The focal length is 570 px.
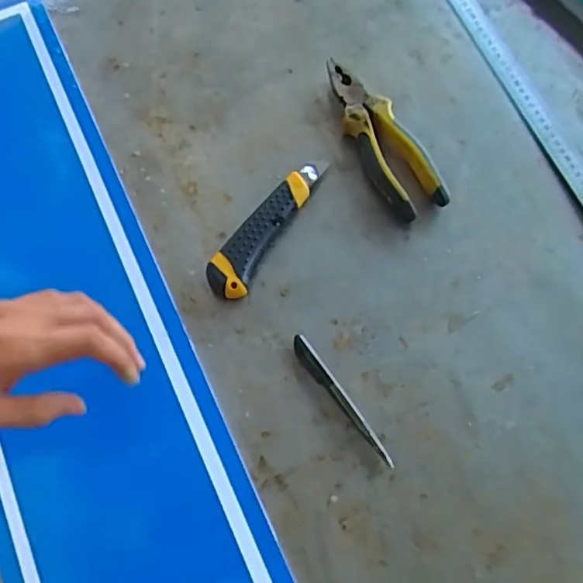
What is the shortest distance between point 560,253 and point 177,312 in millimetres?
353

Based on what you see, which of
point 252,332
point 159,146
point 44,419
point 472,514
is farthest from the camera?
point 159,146

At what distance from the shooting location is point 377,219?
1.774 feet

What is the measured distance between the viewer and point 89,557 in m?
0.737

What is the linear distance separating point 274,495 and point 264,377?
0.314 feet

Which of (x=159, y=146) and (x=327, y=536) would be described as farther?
(x=159, y=146)

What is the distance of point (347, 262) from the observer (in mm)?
527

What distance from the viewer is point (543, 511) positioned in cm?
44.4

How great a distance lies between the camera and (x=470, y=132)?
0.565 metres

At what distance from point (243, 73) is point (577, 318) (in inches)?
16.17

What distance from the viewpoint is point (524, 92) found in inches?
22.90

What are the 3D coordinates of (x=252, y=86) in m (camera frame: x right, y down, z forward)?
(-0.042, -0.218, 0.604)

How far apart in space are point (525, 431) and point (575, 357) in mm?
80

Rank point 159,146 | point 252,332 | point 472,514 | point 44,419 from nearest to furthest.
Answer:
point 44,419
point 472,514
point 252,332
point 159,146

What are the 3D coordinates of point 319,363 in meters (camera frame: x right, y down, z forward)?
(0.025, 0.063, 0.494)

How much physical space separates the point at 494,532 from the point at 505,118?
0.386 m

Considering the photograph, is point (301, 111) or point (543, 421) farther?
point (301, 111)

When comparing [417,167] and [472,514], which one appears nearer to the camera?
[472,514]

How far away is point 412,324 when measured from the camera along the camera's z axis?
1.636 feet

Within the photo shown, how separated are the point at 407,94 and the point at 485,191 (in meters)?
0.136

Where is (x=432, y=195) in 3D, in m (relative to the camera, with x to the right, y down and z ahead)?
(0.134, -0.091, 0.539)

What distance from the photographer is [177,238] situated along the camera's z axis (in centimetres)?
53.5

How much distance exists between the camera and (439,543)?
17.32 inches
